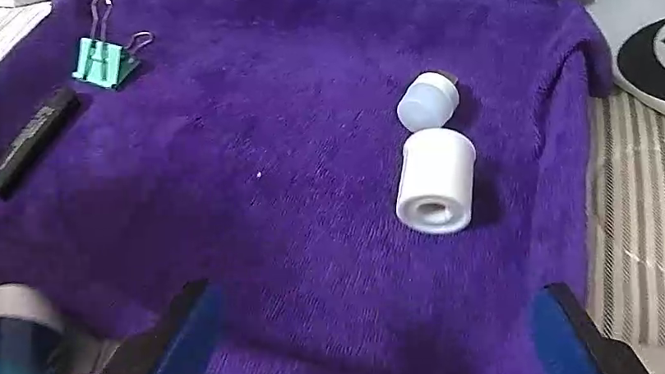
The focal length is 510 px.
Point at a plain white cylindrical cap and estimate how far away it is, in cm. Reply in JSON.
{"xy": [436, 181], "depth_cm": 18.5}
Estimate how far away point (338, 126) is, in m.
0.241
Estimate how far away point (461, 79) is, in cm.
25.6
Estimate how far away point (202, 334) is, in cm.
9.6
